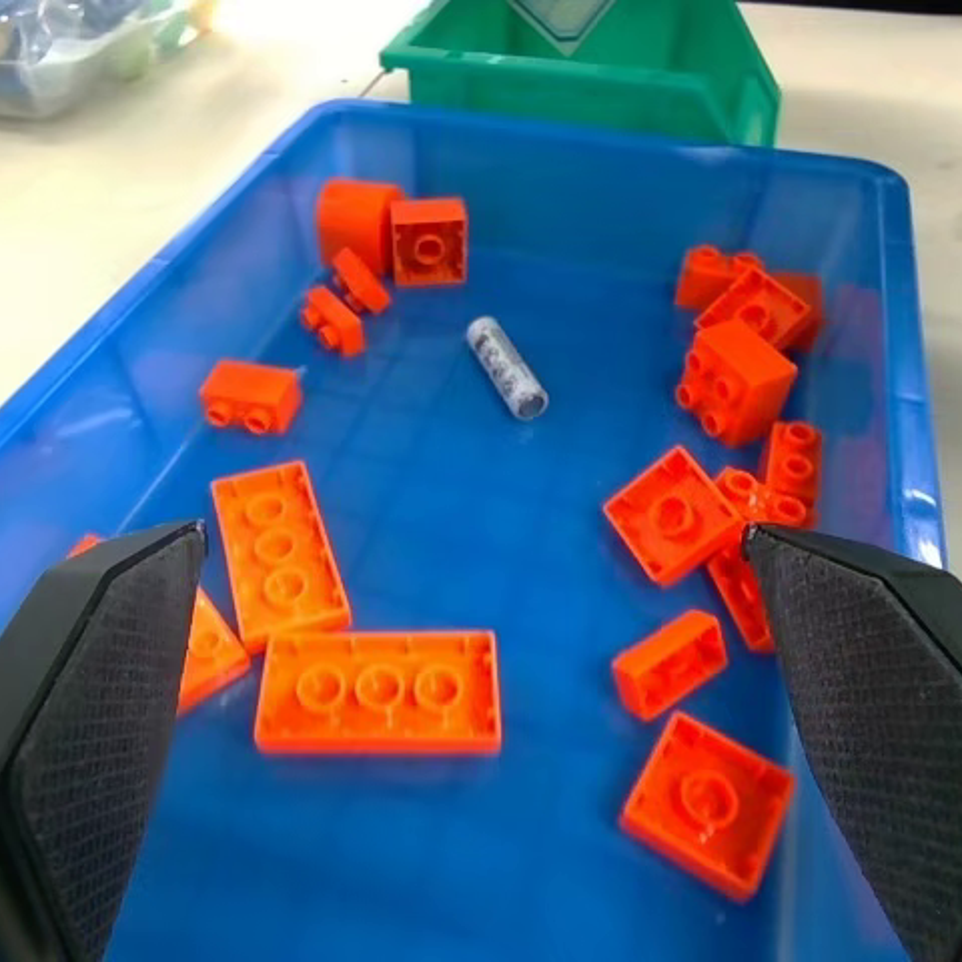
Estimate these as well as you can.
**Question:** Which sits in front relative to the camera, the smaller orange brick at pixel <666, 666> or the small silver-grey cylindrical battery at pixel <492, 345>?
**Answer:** the smaller orange brick

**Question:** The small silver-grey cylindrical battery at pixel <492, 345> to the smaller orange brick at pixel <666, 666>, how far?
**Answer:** about 13 centimetres

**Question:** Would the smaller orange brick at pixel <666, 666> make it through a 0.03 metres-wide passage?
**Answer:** yes

